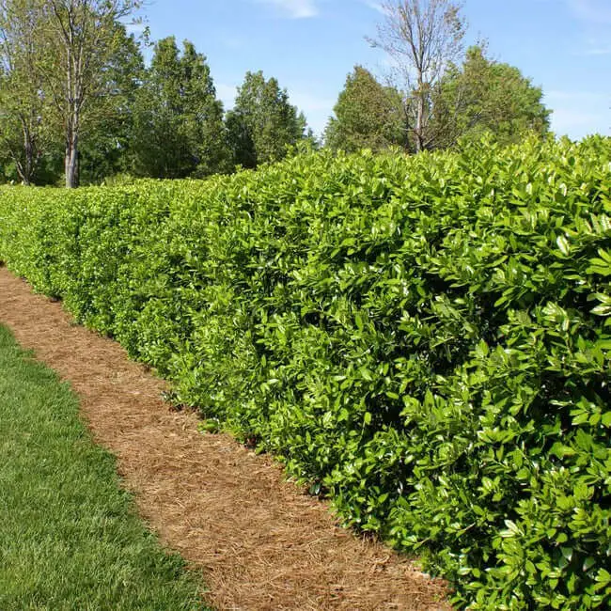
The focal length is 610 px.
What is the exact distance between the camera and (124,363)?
719 centimetres

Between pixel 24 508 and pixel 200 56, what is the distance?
37.1 meters

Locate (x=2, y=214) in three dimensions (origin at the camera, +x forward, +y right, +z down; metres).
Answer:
(14.20, -7.09, -2.12)

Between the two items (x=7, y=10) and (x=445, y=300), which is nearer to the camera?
(x=445, y=300)

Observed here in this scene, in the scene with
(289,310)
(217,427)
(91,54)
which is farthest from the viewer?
(91,54)

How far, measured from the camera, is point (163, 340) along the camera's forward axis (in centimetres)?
616

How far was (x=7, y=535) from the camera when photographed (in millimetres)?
3498

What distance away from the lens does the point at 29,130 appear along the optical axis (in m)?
31.3

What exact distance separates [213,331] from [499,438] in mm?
2908

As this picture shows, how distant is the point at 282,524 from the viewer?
152 inches

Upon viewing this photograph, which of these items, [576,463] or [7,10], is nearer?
[576,463]

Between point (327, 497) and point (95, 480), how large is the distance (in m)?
1.62

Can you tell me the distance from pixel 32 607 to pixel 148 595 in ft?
1.79

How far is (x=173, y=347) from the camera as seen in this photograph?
6109mm

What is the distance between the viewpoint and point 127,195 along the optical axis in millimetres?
7211

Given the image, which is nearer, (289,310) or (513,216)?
(513,216)

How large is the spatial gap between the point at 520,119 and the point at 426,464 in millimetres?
41734

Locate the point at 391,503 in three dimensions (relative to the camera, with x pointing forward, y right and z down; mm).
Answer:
(3518, 498, 1146)

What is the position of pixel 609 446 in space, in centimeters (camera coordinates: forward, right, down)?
(238, 119, 55)

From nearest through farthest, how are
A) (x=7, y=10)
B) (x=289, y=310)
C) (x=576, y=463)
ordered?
(x=576, y=463) < (x=289, y=310) < (x=7, y=10)

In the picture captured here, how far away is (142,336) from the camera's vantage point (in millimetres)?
6609

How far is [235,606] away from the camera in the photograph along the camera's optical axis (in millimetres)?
3119

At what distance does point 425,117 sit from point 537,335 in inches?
891
